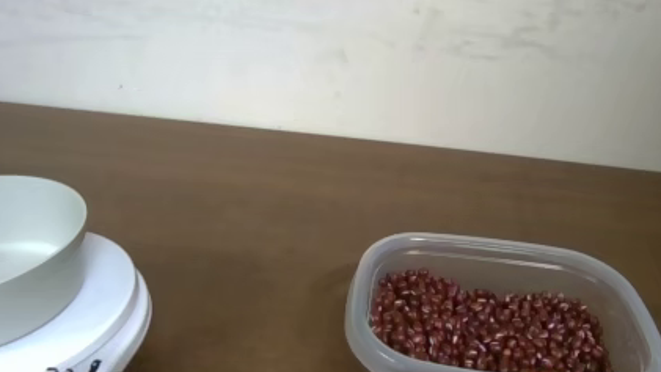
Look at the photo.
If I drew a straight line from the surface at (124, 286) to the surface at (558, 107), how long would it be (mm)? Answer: ~492 mm.
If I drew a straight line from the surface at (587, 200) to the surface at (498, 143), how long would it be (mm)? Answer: ~131 mm.
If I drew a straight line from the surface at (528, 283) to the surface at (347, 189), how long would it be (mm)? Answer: ~246 mm.
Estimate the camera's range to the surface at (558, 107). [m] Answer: ~0.577 m.
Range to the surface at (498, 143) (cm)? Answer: ~60.8 cm.
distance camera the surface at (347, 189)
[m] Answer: ~0.521 m.
